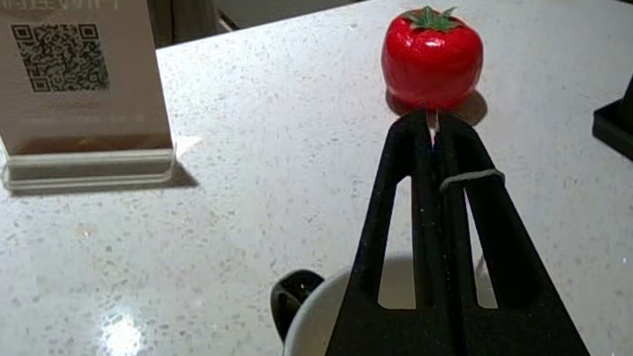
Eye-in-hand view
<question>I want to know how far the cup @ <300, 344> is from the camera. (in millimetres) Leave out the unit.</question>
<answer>185</answer>
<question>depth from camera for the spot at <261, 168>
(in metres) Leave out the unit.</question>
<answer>0.388</answer>
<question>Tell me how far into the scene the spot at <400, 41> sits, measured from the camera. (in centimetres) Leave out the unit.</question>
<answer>40.7</answer>
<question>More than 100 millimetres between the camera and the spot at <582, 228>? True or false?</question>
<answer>true</answer>
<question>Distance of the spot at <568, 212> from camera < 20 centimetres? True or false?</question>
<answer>false</answer>
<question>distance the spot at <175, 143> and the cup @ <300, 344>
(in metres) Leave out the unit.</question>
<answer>0.247</answer>
